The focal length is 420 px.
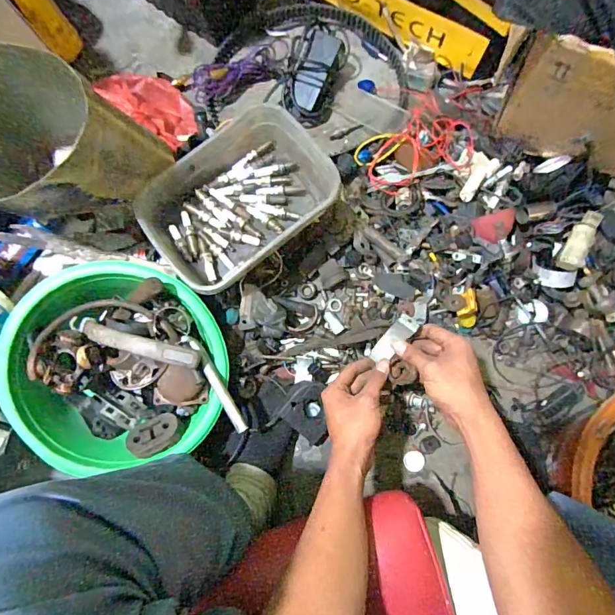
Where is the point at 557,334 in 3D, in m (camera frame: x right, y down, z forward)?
(0.371, 0.042, 0.623)

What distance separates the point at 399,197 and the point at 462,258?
5.09 inches

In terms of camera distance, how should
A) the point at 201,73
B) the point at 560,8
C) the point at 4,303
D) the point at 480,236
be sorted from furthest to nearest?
the point at 201,73
the point at 480,236
the point at 4,303
the point at 560,8

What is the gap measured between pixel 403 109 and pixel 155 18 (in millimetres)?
423

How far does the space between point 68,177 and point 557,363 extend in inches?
27.39

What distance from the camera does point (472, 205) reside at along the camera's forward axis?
2.030ft

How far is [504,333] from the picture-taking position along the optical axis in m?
0.643

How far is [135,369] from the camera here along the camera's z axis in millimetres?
554

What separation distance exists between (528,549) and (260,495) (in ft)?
1.051

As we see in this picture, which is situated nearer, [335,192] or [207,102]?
[335,192]

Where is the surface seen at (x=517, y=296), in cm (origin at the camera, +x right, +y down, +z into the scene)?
(31.5, -1.4, 63.6)

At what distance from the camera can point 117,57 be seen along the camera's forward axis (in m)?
0.739

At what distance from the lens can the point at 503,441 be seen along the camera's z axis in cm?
41.3

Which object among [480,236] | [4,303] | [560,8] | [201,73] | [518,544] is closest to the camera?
[518,544]

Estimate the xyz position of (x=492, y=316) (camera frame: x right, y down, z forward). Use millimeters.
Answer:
(280, 16, 639)

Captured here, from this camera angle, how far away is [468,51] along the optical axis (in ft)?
2.230

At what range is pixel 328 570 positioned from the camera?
351 mm

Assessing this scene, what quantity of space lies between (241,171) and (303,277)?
17.6cm

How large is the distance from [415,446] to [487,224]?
34.2 cm

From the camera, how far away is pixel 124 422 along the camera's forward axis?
0.571 metres

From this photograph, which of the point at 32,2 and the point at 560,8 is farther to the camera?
the point at 32,2

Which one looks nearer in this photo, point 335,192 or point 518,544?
point 518,544

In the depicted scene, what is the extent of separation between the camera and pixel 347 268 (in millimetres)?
672
